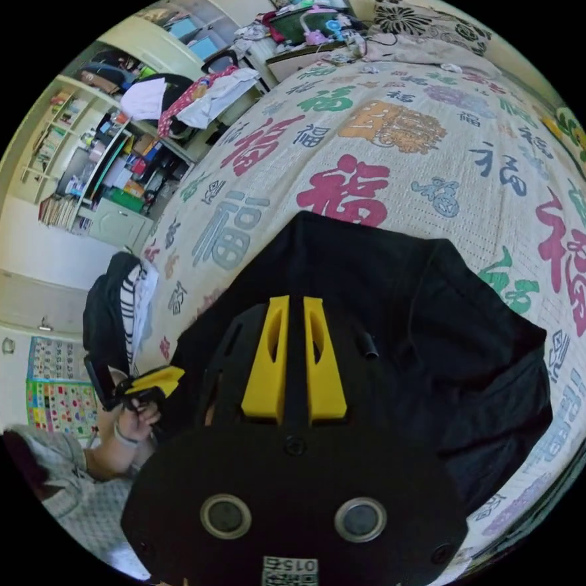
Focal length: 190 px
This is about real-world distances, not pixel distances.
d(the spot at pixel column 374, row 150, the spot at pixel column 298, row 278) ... 0.200 m.
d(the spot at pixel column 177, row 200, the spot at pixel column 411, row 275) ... 0.514 m.
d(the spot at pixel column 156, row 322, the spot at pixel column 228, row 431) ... 0.378 m.
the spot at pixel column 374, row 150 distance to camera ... 0.190 m.
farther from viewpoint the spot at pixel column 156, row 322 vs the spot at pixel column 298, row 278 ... The spot at pixel column 156, row 322.
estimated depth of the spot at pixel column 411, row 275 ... 0.145 m.
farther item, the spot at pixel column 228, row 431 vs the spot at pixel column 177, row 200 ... The spot at pixel column 177, row 200.
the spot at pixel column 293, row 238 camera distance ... 0.205 m.
